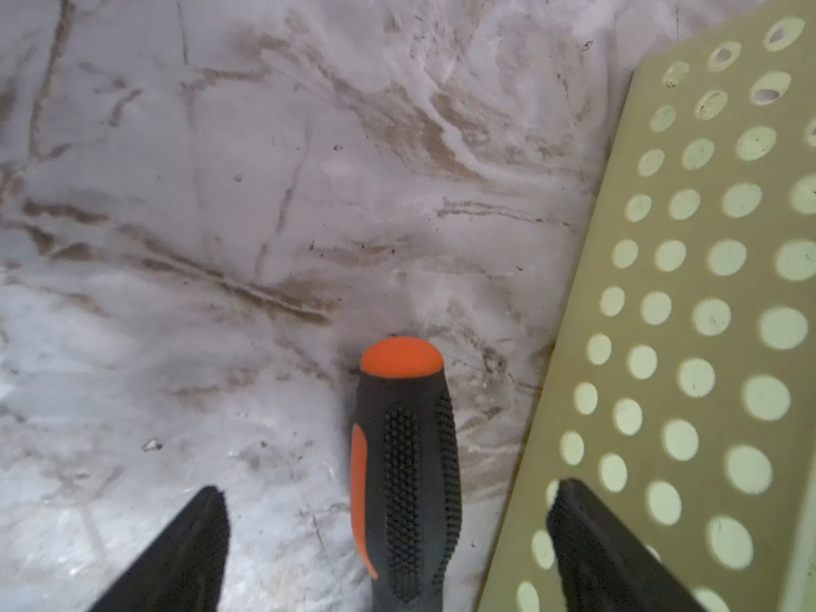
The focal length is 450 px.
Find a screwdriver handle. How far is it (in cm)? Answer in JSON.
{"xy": [404, 425], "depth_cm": 11.5}
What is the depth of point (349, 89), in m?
0.133
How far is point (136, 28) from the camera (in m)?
0.112
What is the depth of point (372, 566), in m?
0.120
